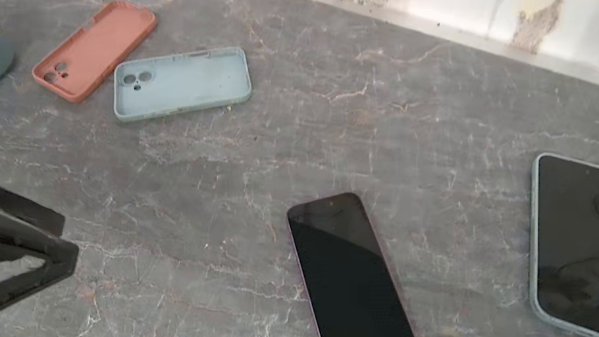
Operator: in this photo, which way does the phone case located at (104, 41) have to slide to end up at the black-screened phone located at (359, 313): right or left?
A) left
B) right
Robot: B
Operator: is the phone case located at (104, 41) down or up from the black-screened phone in the photo? pick one
A) up
B) down
Robot: A
Operator: Suppose the phone case located at (104, 41) doesn't move. Would the black-screened phone have to travel farther from the camera or closer to the camera to reach it?
A) farther
B) closer
Robot: A
